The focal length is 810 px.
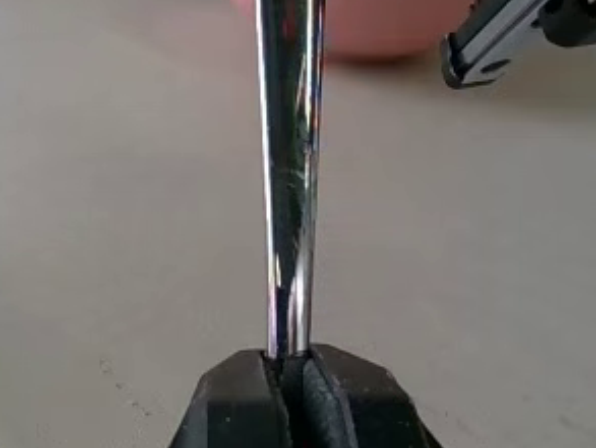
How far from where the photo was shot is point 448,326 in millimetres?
186

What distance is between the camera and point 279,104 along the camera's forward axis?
0.106 metres

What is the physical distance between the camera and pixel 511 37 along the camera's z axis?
6.12 inches

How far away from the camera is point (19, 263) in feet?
0.614

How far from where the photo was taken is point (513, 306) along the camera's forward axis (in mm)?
196

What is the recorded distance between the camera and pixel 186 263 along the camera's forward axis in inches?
7.68

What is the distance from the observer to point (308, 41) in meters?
0.105

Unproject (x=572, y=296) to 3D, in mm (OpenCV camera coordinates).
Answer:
(66, 18, 202)

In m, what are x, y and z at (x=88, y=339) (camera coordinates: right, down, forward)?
(-0.045, 0.025, 0.167)

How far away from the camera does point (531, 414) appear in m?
0.165

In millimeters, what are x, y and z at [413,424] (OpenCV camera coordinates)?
(10, 18, 73)

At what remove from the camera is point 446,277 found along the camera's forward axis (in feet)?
0.665
